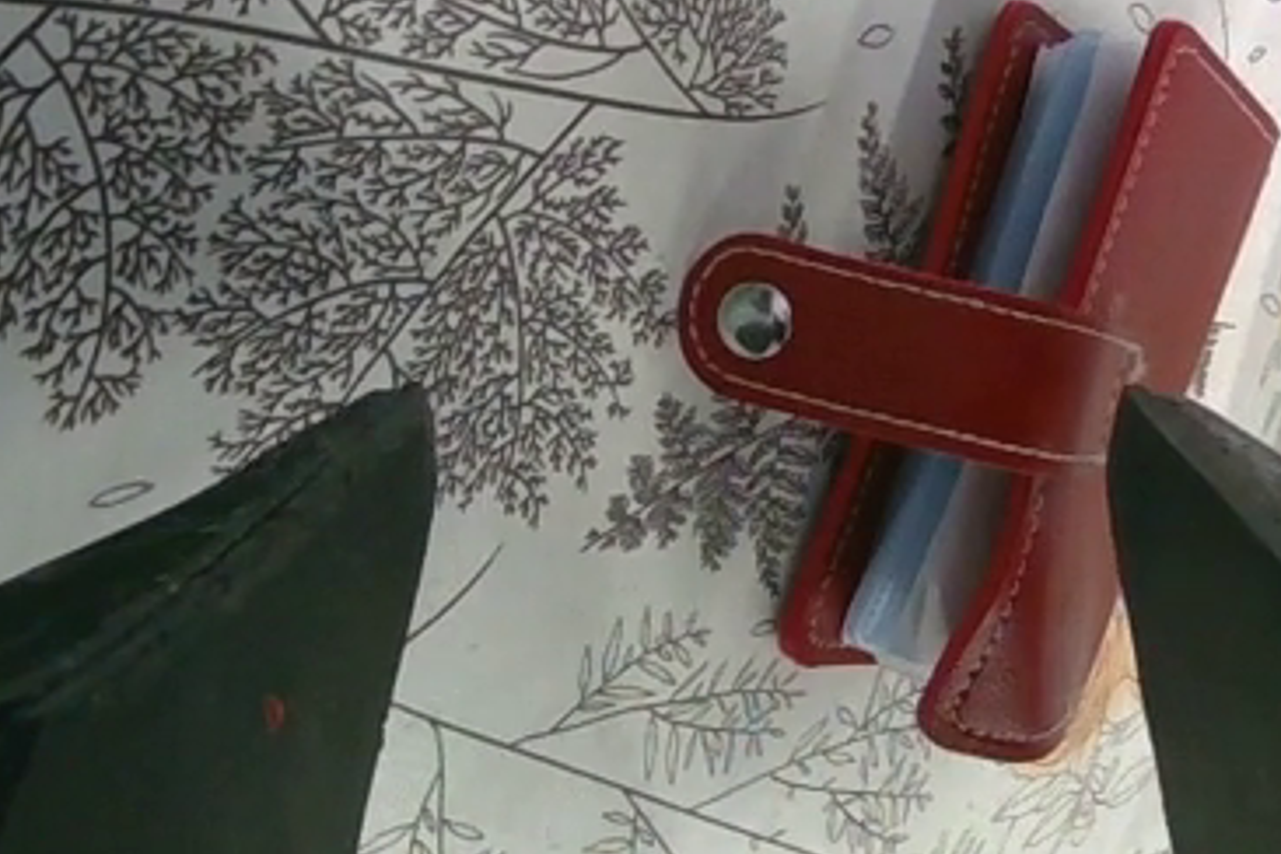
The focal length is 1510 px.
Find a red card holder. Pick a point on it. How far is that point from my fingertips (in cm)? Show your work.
Where the fingertips would meet: pixel (779, 429), depth ≈ 14.9 cm
Red card holder: pixel (922, 362), depth ≈ 18.7 cm
Ahead = object depth − fingertip depth = 18.7 − 14.9 = 3.8 cm
Right of the fingertips ≈ 1.7 cm
Down from the fingertips ≈ -0.4 cm
Distance = √(ahead² + right² + down²) = √(3.8² + 1.7² + (-0.4)²) = 4.2 cm
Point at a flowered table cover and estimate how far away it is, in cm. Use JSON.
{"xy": [110, 29], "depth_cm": 13.5}
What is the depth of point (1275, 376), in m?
0.329
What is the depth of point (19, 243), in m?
0.134
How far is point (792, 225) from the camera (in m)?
0.206
